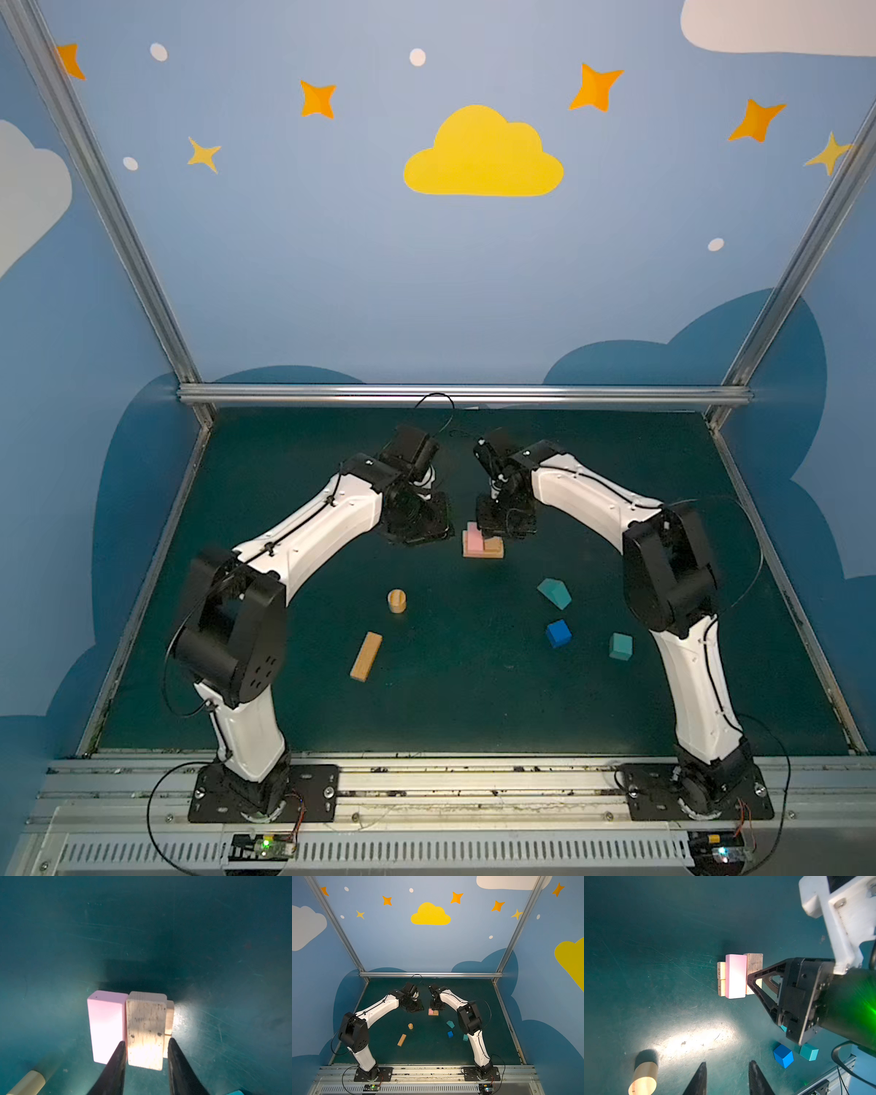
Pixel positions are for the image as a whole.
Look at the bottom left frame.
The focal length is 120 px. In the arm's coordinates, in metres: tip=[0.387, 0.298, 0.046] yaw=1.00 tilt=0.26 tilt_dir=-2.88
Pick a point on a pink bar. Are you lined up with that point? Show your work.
Pink bar: at (105, 1027)
Going straight down, the gripper lands at: (142, 1047)
Gap right in the picture ≈ -0.028 m
Gap up in the picture ≈ 0.014 m
Picture right, in the arm's axes = (cos(yaw), sin(yaw)) = (cos(1.00), sin(1.00)) = (0.540, 0.841)
Picture up, in the arm's axes = (-sin(yaw), cos(yaw)) = (-0.841, 0.540)
Move = gap right · picture right + gap up · picture up = -0.028 · (0.540, 0.841) + 0.014 · (-0.841, 0.540) = (-0.027, -0.016) m
Goal = tip + move = (0.387, 0.298) + (-0.027, -0.016) = (0.360, 0.282) m
Length of the move = √((-0.027)² + (-0.016)²) = 0.031 m
Lined up (within 0.02 m)? 0.031 ≥ 0.02, so no
